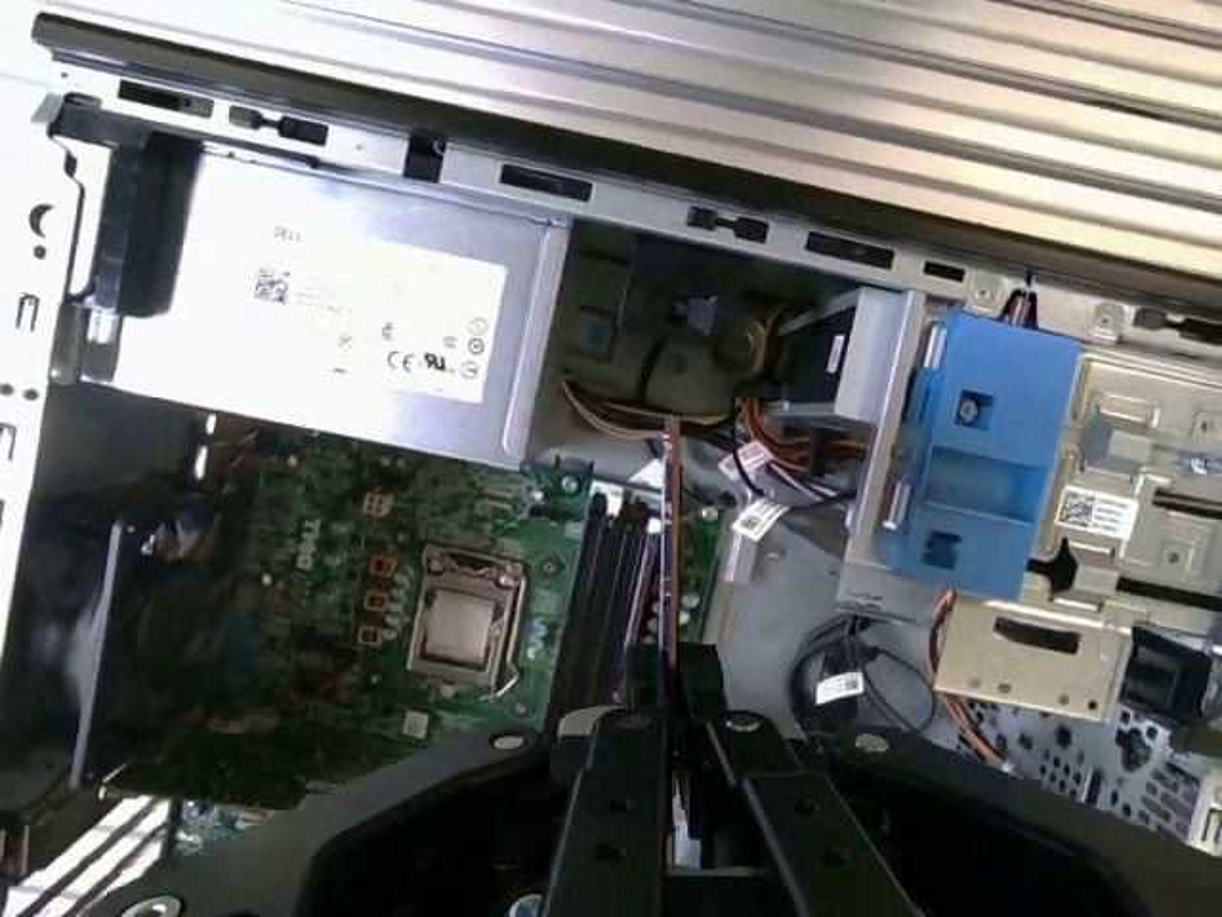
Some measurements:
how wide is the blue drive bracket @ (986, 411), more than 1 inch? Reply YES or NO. YES
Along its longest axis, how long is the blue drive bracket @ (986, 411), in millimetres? about 80 millimetres
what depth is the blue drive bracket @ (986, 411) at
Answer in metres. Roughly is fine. about 0.23 metres
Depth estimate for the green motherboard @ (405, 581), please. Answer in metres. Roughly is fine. about 0.38 metres
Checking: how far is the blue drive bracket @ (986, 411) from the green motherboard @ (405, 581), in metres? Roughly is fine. about 0.28 metres
